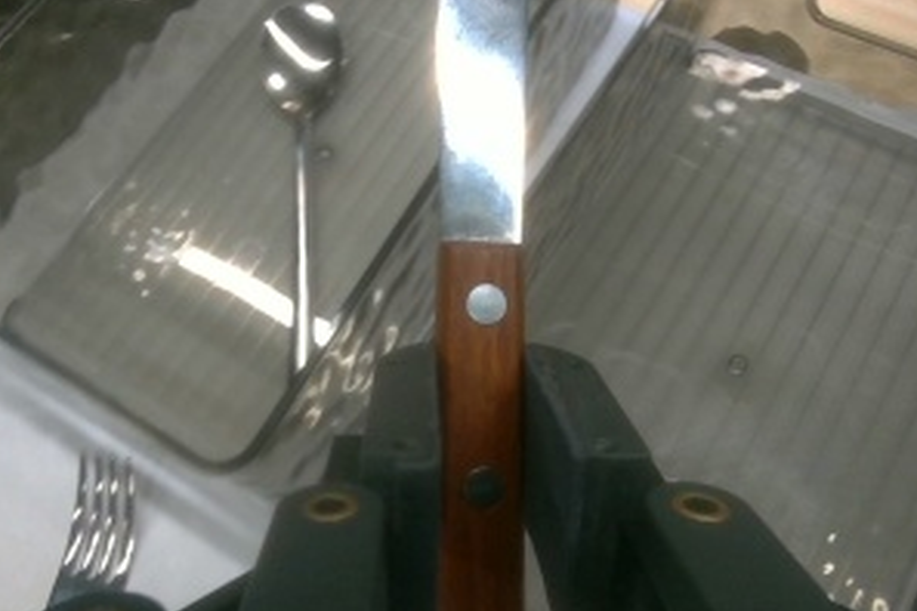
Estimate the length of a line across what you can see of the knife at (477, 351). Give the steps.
Physical size ~ 1.0 cm
Edges: (441, 351), (521, 351)
Size in pixels = 521 - 441 = 80 px
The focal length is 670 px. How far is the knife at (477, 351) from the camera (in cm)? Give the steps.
Distance from the camera = focal length * physical size / size in pixels = 670 * 1.0 / 80 = 8.4 cm
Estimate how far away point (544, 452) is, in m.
0.080
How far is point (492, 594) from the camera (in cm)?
8.3
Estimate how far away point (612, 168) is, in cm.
25.8
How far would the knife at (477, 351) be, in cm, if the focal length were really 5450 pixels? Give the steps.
Distance from the camera = focal length * physical size / size in pixels = 5450 * 1.0 / 80 = 68.1 cm
